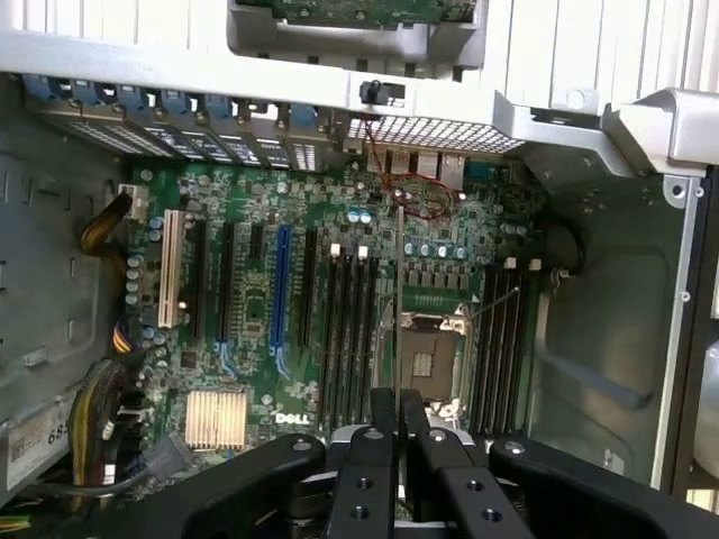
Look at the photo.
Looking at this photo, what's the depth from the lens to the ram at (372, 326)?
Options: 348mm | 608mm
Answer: 348mm
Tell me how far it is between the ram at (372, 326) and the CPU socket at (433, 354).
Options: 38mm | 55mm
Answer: 55mm
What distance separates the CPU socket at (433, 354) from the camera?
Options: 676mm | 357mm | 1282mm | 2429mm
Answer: 357mm
